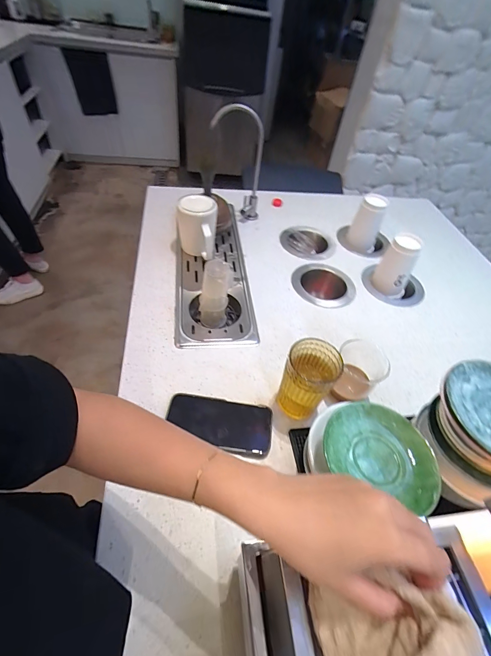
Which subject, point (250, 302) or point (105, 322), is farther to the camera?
point (105, 322)

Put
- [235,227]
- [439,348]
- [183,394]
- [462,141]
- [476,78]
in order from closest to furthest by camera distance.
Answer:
[183,394]
[439,348]
[235,227]
[476,78]
[462,141]

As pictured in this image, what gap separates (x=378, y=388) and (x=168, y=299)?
0.443 m

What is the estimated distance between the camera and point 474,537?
12.79 inches

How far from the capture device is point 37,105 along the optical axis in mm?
1864

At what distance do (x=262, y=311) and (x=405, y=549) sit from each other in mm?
497

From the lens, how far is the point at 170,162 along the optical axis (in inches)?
94.04

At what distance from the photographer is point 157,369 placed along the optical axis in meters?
0.545

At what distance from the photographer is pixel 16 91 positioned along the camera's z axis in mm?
1865

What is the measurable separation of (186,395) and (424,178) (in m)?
1.697

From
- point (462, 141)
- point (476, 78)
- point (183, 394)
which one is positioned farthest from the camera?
point (462, 141)

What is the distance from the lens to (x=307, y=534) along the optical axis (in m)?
0.207

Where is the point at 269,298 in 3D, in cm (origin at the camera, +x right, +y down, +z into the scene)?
(5.2, -6.3, 68.3)

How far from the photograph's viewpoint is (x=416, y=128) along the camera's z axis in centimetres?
140.2

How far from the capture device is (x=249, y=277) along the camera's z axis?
73.3 cm

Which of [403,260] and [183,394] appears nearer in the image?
[183,394]

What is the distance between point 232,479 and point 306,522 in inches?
2.27

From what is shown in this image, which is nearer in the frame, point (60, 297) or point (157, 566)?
point (157, 566)

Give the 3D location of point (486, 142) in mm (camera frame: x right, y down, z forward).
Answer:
(1137, -874, 1501)

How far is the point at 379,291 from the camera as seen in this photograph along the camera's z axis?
760 millimetres

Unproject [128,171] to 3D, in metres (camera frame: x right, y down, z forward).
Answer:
(-0.853, -1.138, 2.311)

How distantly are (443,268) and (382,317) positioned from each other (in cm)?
24.7

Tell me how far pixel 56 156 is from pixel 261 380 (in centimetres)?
261.4
